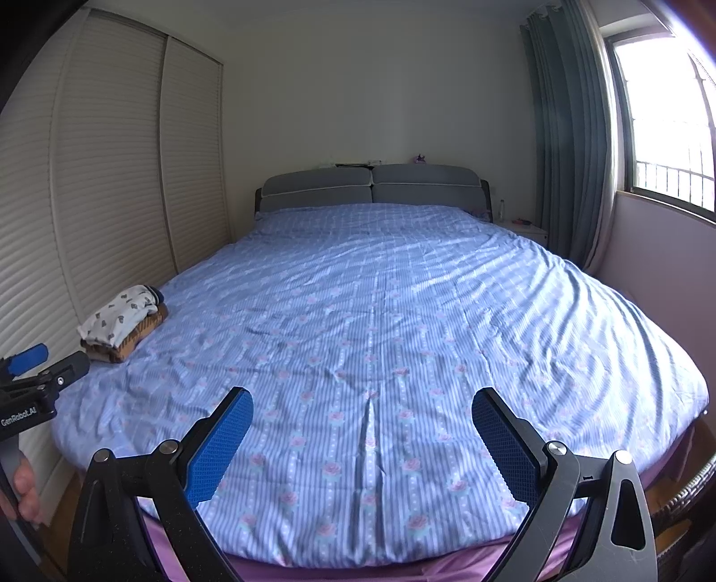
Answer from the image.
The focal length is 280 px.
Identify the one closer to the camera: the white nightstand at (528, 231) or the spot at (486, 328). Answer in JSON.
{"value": "spot at (486, 328)"}

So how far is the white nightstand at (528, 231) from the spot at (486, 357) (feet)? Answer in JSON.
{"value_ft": 6.9}

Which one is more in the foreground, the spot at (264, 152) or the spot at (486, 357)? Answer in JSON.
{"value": "spot at (486, 357)"}

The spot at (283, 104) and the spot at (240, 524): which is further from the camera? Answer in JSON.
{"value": "spot at (283, 104)"}

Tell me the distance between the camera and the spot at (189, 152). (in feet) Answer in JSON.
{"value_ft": 5.0}

